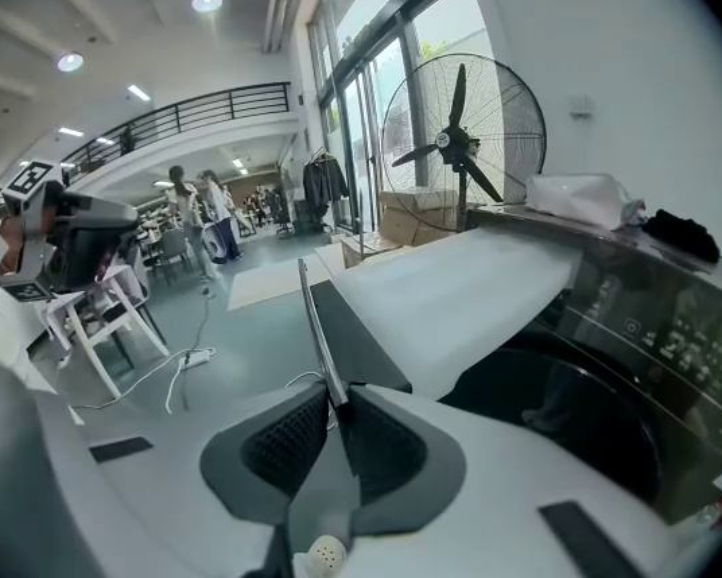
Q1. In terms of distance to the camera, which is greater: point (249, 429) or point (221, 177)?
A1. point (221, 177)

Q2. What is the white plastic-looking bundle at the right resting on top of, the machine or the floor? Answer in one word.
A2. Machine

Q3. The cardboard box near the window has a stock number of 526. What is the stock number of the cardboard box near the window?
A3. It is 526.

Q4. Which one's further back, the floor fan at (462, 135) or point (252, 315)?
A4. point (252, 315)

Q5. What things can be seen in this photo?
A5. A gripper, a large fan, a front-loading machine, cardboard boxes, hanging dark clothes, a white stool, cables, a balcony railing and some people.

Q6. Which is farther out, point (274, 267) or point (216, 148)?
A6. point (216, 148)

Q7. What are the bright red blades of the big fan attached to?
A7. The fan's blades are black, not red, and they are attached to its central hub.

